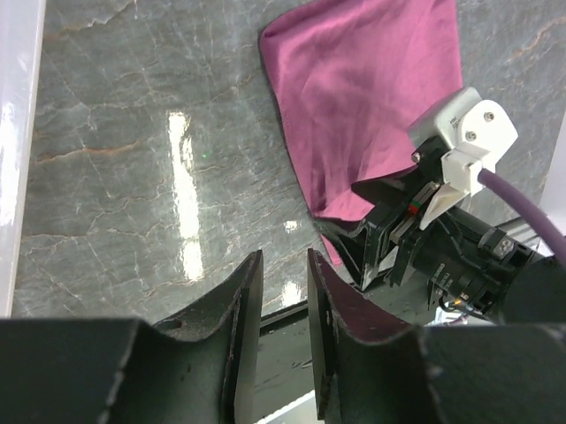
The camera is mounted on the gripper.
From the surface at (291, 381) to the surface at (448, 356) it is 0.420 m.
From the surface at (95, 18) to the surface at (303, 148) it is 0.183 m.
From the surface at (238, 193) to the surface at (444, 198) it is 0.162 m.
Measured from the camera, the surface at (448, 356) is 0.032 m away.
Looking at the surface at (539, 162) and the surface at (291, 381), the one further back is the surface at (539, 162).
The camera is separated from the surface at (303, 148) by 0.321 m.
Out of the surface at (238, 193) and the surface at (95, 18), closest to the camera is the surface at (95, 18).
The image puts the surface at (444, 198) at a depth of 0.222 m.
